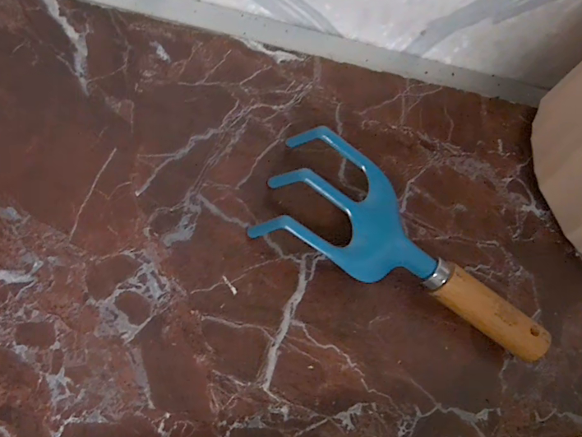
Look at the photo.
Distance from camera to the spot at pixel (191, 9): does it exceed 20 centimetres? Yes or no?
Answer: yes
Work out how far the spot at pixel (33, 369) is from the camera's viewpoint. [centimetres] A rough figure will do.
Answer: 24
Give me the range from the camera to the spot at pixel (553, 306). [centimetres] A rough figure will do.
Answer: 44
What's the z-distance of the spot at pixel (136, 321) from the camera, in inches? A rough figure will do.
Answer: 11
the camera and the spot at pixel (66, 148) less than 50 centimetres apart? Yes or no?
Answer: yes
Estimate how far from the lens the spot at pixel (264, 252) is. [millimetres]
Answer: 337
